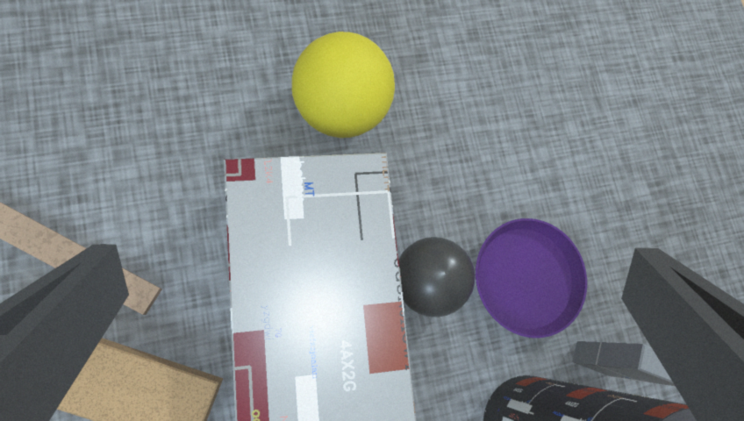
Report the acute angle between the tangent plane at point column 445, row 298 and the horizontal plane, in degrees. 37 deg
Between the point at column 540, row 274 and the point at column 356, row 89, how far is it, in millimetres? 154 mm
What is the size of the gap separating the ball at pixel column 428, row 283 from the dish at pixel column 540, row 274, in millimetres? 8 mm
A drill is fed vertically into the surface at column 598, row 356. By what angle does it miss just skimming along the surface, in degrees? 0 deg
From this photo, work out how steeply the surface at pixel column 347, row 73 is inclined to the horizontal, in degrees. 12 deg
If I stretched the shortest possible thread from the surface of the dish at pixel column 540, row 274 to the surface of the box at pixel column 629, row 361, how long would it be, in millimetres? 13 mm
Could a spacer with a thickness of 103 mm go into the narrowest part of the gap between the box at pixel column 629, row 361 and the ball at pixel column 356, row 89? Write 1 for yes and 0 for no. 1
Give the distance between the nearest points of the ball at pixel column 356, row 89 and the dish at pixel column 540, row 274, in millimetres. 90 mm
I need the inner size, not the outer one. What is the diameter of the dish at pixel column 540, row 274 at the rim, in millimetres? 66 mm
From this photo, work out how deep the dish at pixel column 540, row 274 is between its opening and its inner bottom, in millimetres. 8 mm
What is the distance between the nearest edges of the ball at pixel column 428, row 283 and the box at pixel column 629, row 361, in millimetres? 78 mm
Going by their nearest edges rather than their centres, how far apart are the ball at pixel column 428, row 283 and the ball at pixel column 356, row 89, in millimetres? 66 mm
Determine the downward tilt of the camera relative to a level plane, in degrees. 74 deg
